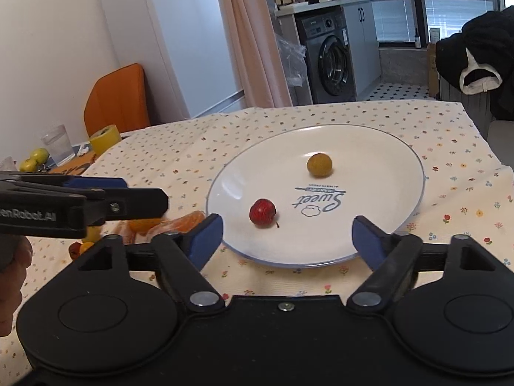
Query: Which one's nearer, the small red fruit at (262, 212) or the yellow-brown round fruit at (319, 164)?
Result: The small red fruit.
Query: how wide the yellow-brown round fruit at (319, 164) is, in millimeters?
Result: Something like 28 mm.
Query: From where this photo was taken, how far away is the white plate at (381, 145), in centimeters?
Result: About 29.1 cm.
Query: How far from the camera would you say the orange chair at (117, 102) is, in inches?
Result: 43.8 in.
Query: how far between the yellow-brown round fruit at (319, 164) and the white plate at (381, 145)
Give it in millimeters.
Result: That's roughly 72 mm.
